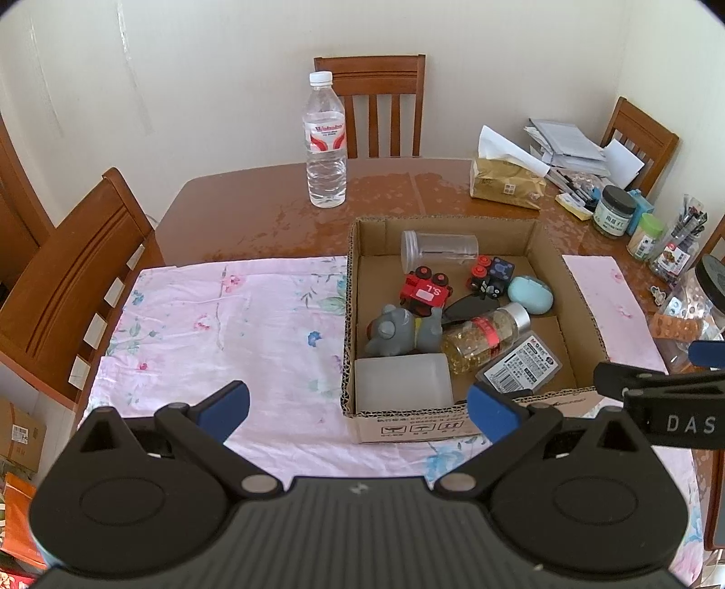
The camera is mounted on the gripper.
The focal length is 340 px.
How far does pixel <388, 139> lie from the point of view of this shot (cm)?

116.8 cm

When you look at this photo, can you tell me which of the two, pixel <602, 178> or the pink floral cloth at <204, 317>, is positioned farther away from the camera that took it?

pixel <602, 178>

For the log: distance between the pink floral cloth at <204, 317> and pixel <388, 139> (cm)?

104.8 cm

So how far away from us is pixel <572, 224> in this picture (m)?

0.511 m

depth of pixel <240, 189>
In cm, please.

59.6 cm

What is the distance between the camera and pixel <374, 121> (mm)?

1110 mm

